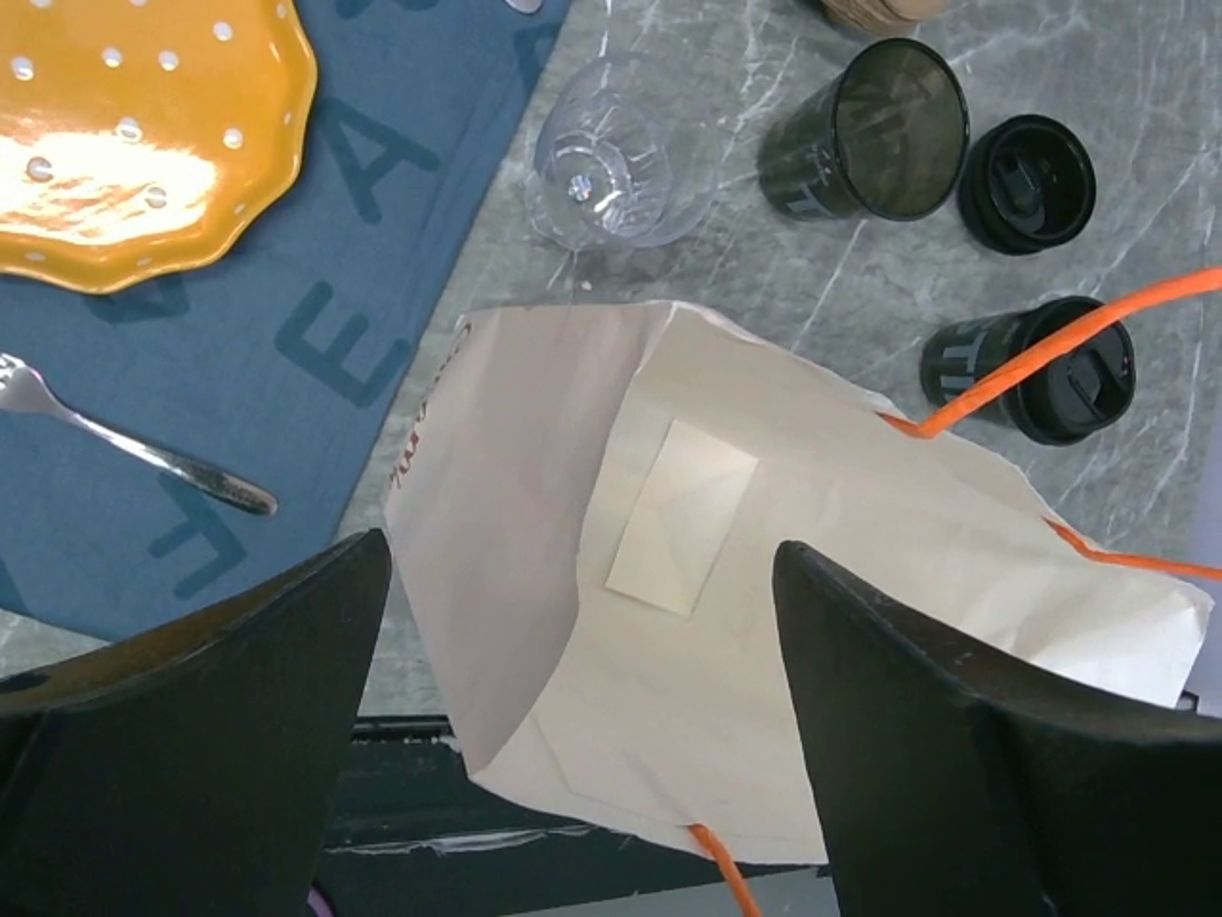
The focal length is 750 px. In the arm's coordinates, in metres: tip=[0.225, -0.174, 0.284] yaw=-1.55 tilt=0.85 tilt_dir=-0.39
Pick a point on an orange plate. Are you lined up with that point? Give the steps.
Orange plate: pixel (155, 113)
Spot straight below the gripper: (393, 438)
Gap right in the image ≈ -0.102 m
Gap up in the image ≈ 0.150 m
Image right, in the arm's axes = (cos(yaw), sin(yaw)) = (cos(-1.55), sin(-1.55)) = (0.021, -1.000)
Image up, in the arm's axes = (-sin(yaw), cos(yaw)) = (1.000, 0.021)
Move = gap right × image right + gap up × image up = -0.102 × (0.021, -1.000) + 0.150 × (1.000, 0.021) = (0.148, 0.105) m
Target = tip + move = (0.225, -0.174) + (0.148, 0.105) = (0.373, -0.069) m
Length of the move = √(0.148² + 0.105²) = 0.181 m
Lined up (within 0.02 m)? 0.181 ≥ 0.02, so no
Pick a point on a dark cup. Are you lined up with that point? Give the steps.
Dark cup: pixel (875, 144)
Spot straight below the gripper: (393, 438)
Gap right in the image ≈ 0.275 m
Gap up in the image ≈ 0.171 m
Image right, in the arm's axes = (cos(yaw), sin(yaw)) = (cos(-1.55), sin(-1.55)) = (0.021, -1.000)
Image up, in the arm's axes = (-sin(yaw), cos(yaw)) = (1.000, 0.021)
Move = gap right × image right + gap up × image up = 0.275 × (0.021, -1.000) + 0.171 × (1.000, 0.021) = (0.177, -0.271) m
Target = tip + move = (0.225, -0.174) + (0.177, -0.271) = (0.402, -0.445) m
Length of the move = √(0.177² + (-0.271)²) = 0.324 m
Lined up (within 0.02 m)? 0.324 ≥ 0.02, so no
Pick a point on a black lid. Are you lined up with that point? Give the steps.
Black lid: pixel (1079, 392)
Spot straight below the gripper: (393, 438)
Gap right in the image ≈ 0.372 m
Gap up in the image ≈ 0.025 m
Image right, in the arm's axes = (cos(yaw), sin(yaw)) = (cos(-1.55), sin(-1.55)) = (0.021, -1.000)
Image up, in the arm's axes = (-sin(yaw), cos(yaw)) = (1.000, 0.021)
Move = gap right × image right + gap up × image up = 0.372 × (0.021, -1.000) + 0.025 × (1.000, 0.021) = (0.033, -0.371) m
Target = tip + move = (0.225, -0.174) + (0.033, -0.371) = (0.258, -0.545) m
Length of the move = √(0.033² + (-0.371)²) = 0.372 m
Lined up (within 0.02 m)? 0.372 ≥ 0.02, so no
